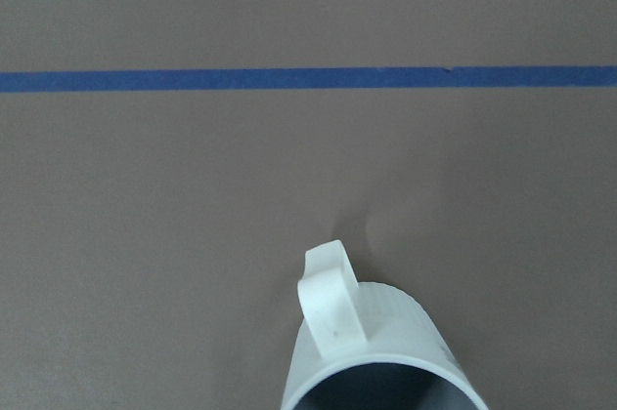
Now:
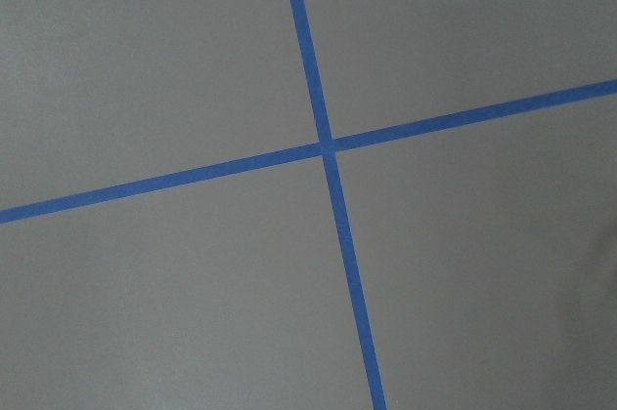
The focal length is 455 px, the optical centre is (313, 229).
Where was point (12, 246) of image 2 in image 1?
out of view
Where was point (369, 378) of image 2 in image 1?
out of view
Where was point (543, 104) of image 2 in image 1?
[230, 84]
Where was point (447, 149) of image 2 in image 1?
[93, 120]
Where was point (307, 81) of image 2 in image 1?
out of view
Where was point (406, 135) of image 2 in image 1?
[39, 88]
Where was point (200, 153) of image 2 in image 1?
out of view
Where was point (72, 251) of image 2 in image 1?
out of view
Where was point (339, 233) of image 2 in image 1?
out of view
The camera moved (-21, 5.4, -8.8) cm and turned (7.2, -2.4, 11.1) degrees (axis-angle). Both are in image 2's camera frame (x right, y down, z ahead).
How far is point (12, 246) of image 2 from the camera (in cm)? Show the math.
Same point in image 1: out of view, so can't triangulate
Estimated depth ~ 35.8 cm
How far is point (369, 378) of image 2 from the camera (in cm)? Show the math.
Same point in image 1: out of view, so can't triangulate
Estimated depth ~ 35.0 cm
